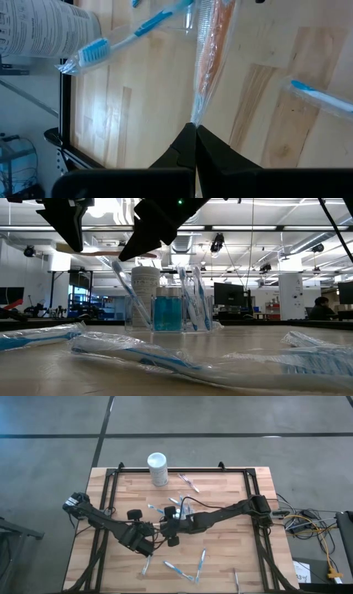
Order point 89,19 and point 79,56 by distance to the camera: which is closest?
point 79,56
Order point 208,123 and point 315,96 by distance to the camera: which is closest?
point 315,96
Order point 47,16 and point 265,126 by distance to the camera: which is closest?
point 265,126
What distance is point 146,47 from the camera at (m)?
0.311
